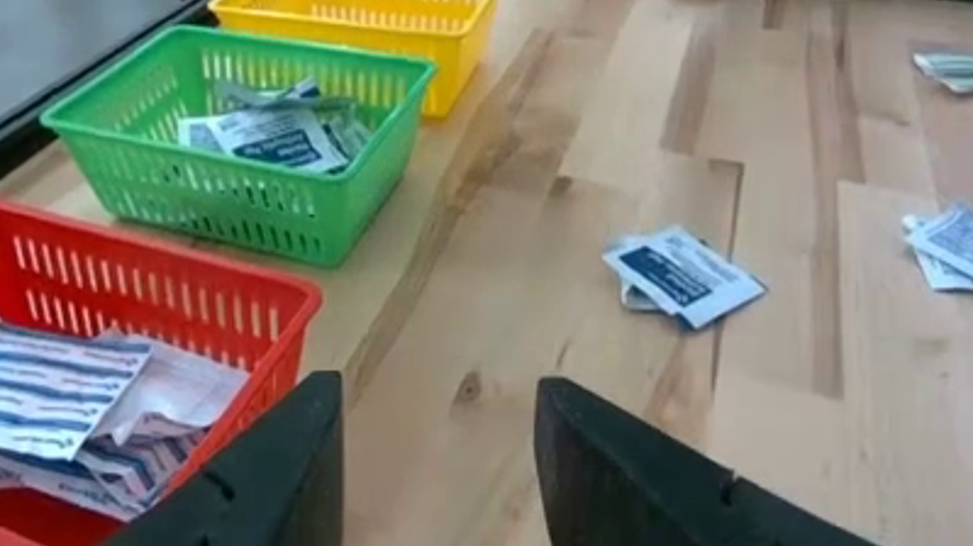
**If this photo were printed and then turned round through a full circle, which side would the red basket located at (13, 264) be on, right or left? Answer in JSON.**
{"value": "left"}

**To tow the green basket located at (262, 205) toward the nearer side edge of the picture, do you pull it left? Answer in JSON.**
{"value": "yes"}

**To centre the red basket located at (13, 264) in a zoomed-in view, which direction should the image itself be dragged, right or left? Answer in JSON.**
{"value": "right"}

